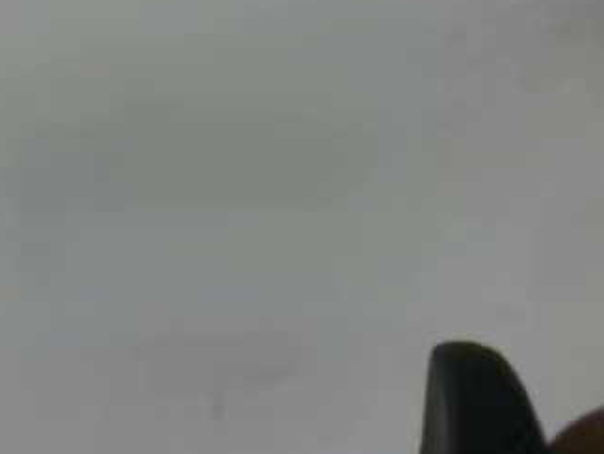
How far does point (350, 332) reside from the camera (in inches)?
16.99

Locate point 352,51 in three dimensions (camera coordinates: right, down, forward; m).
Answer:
(0.021, -0.072, 0.466)

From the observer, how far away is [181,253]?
43.6cm

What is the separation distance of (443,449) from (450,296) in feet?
1.097

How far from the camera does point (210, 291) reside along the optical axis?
43.2 cm

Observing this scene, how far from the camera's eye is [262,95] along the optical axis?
1.500 feet

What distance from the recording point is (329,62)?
464mm

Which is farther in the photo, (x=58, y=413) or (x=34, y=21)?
(x=34, y=21)

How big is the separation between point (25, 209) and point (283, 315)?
108 mm

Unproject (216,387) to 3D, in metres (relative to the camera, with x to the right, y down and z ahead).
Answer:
(-0.032, 0.059, 0.422)

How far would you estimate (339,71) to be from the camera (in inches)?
18.22

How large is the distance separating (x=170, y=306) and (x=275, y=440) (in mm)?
63

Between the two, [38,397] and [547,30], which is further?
[547,30]

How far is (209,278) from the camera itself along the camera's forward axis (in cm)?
43.4

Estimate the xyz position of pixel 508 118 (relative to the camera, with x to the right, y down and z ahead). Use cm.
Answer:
(8.2, -4.4, 46.2)

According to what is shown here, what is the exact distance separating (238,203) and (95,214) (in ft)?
0.184

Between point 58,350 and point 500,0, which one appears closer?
point 58,350

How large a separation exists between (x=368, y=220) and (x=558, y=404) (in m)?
0.096

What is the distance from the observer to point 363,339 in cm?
43.1

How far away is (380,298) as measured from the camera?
0.436 meters

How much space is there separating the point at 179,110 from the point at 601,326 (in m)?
0.181
